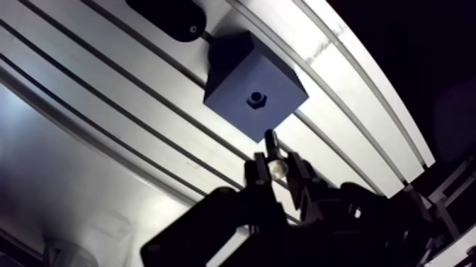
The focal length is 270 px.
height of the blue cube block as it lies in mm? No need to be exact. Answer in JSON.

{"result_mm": 71}

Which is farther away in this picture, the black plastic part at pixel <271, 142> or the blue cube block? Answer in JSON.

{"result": "blue cube block"}

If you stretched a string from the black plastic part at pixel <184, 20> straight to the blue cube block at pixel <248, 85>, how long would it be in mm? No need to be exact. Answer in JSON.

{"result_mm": 103}

